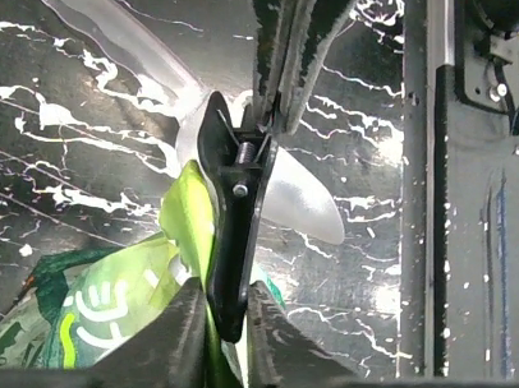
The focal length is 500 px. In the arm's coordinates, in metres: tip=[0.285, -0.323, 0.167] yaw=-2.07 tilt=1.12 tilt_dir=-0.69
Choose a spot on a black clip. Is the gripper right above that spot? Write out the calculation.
Black clip: pixel (237, 158)
Spot straight below the gripper: (127, 314)
Offset right in the picture ≈ 0.001 m
Offset up in the picture ≈ 0.040 m
Picture right, in the arm's axes = (cos(yaw), sin(yaw)) = (cos(-2.07), sin(-2.07)) = (-0.479, -0.878)
Picture up, in the arm's axes = (-sin(yaw), cos(yaw)) = (0.878, -0.479)
Move = offset right × picture right + offset up × picture up = 0.001 × (-0.479, -0.878) + 0.040 × (0.878, -0.479) = (0.035, -0.020) m
New position = tip + move = (0.285, -0.323) + (0.035, -0.020) = (0.320, -0.343) m
Length of the move = √(0.035² + (-0.020)²) = 0.040 m
Lined up (within 0.02 m)? 0.040 ≥ 0.02, so no
